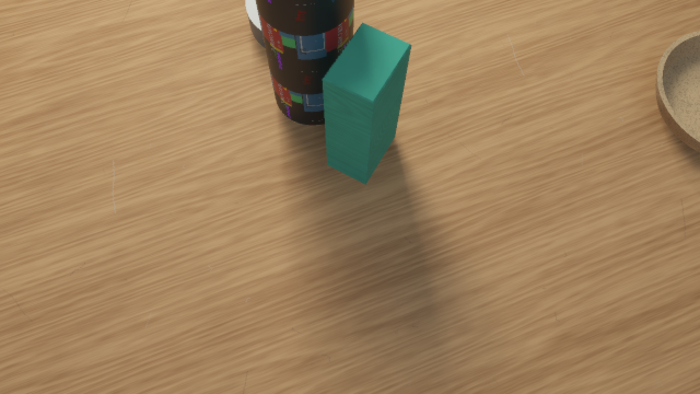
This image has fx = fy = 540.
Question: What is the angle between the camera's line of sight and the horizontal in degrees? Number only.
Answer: 67

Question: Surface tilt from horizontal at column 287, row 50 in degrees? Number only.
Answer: 90

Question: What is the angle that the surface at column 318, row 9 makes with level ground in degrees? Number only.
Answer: 90

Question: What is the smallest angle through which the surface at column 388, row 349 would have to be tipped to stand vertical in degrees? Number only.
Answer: 90

